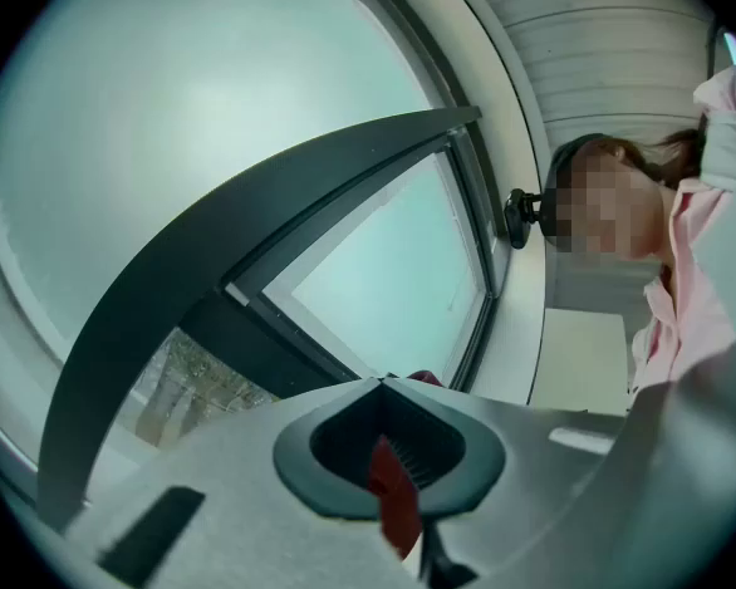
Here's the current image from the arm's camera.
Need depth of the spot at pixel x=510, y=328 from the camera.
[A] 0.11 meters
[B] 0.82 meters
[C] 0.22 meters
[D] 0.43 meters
B

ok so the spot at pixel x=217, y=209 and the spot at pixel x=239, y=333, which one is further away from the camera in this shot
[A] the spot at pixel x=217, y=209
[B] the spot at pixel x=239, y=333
B

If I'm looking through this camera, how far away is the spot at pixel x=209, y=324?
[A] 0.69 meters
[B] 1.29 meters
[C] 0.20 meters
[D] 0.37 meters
C

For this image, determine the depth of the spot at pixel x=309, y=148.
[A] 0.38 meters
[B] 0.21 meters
B

